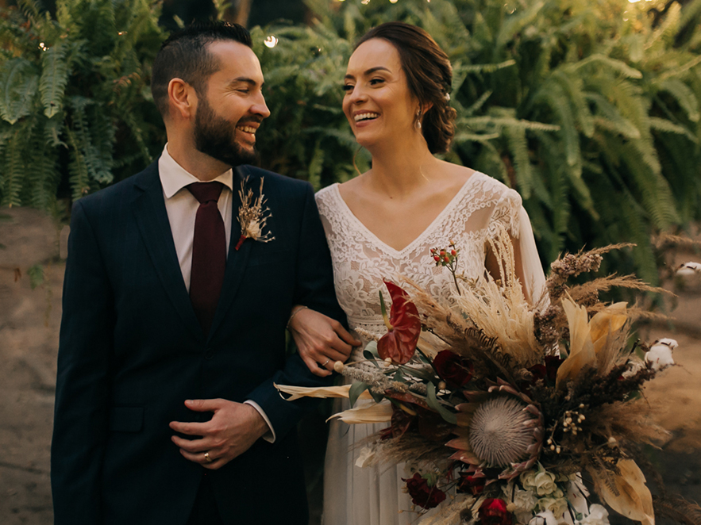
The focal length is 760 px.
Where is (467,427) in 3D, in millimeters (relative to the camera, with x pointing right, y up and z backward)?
(238, -337, -1604)

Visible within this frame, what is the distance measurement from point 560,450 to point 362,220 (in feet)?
3.37

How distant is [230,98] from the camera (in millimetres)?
1987

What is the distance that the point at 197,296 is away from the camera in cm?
197

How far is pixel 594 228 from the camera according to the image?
12.1 ft

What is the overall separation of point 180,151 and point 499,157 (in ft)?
5.48

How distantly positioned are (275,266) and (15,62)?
142 centimetres

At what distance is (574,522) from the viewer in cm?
147

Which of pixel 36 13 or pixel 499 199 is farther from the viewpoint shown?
pixel 36 13

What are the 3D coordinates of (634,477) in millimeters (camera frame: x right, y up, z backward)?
(541, -409, -1515)

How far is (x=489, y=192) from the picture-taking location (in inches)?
90.1

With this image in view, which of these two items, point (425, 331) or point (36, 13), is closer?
point (425, 331)

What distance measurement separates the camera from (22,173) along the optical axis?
2.68 m

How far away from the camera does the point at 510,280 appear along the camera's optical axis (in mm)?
1712

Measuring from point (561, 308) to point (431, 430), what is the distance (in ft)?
1.23

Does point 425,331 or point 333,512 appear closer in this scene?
point 425,331

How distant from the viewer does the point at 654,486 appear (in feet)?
14.5

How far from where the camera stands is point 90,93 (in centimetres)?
286

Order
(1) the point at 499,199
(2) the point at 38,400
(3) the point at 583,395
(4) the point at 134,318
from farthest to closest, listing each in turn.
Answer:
(2) the point at 38,400
(1) the point at 499,199
(4) the point at 134,318
(3) the point at 583,395

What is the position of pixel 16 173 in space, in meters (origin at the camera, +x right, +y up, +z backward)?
(-1.20, 0.32, -2.66)

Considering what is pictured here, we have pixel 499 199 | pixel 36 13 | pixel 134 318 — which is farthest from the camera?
pixel 36 13

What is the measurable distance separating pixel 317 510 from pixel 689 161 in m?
2.77

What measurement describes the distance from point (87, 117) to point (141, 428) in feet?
4.54
